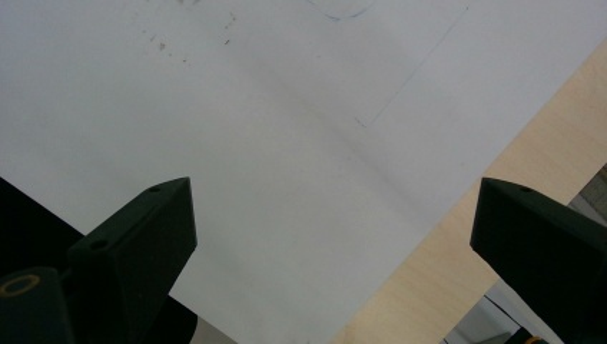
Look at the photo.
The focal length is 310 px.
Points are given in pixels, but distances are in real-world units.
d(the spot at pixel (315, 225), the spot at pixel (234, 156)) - 4.2 in.
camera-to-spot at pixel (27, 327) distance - 1.8 in.
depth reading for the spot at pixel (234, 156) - 11.8 in.
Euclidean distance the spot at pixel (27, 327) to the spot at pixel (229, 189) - 10.3 in.
